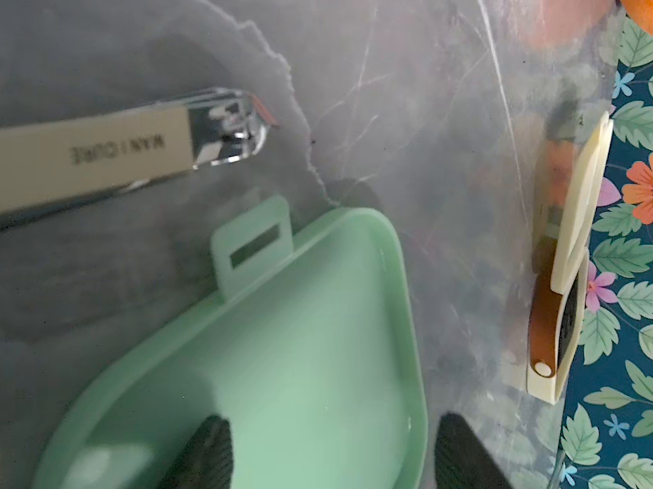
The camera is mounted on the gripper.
Input: If the lid moves right, does it get farther from the gripper?
Output: no
Input: up or down in the image to move the gripper toward the cream clipper?
Output: up
Input: To be horizontally centred in the wrist-camera photo, does the cream clipper need to move right or left?
Output: right
Input: Ignoring horizontal offset, is the cream clipper down or up from the lid in the frame?
Output: up
